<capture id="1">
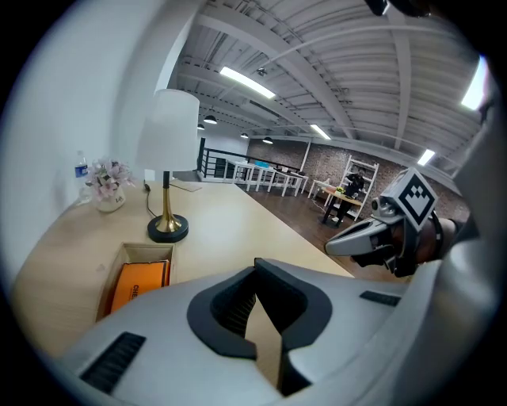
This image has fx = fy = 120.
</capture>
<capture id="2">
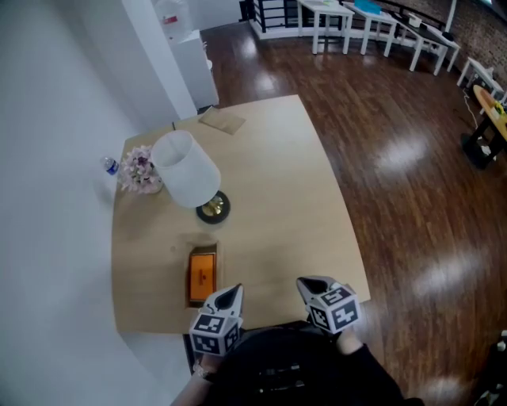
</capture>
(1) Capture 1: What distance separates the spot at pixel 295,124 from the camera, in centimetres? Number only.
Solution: 397
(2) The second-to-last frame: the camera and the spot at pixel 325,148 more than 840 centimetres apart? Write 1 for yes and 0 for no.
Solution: 0
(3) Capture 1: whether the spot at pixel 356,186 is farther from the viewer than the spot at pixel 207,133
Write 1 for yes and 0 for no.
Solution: 0
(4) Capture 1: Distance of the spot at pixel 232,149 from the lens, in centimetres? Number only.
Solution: 530
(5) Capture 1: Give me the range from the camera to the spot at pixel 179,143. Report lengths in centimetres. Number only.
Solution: 21
